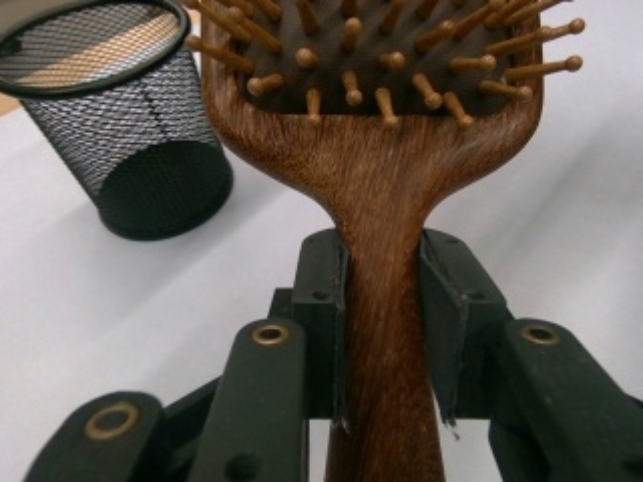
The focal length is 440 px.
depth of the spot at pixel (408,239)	8.1 cm
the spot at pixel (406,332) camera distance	7.7 cm
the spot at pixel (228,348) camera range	20.2 cm
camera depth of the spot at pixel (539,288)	20.5 cm
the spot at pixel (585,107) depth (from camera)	28.6 cm
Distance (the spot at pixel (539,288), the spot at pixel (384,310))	15.6 cm
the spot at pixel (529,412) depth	5.2 cm
